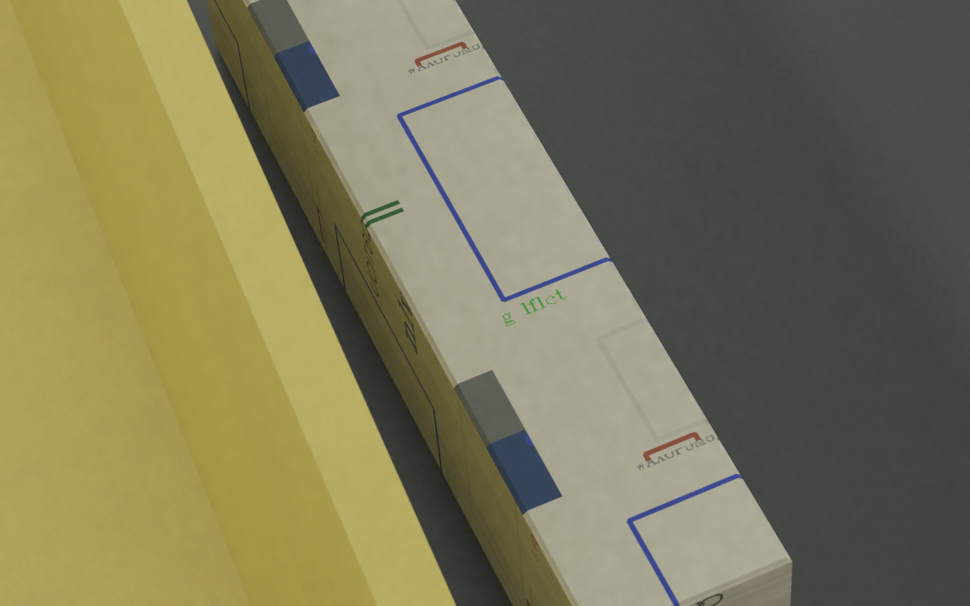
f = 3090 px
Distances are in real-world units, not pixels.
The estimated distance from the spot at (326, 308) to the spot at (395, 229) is 2.0 in.
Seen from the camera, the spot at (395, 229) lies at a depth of 20.9 in.
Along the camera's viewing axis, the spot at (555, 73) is 23.9 in out.
